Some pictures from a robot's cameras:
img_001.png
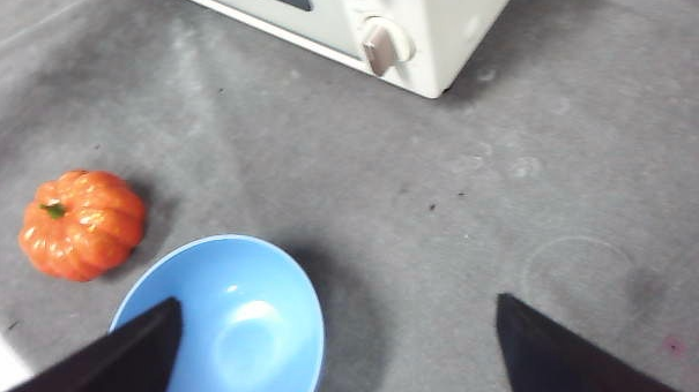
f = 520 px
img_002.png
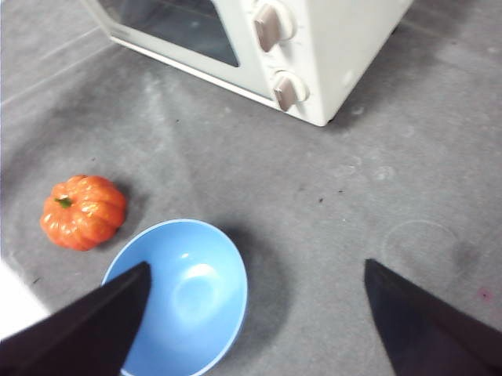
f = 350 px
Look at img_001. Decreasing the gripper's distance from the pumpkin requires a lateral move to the left.
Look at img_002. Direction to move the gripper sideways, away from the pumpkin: right.
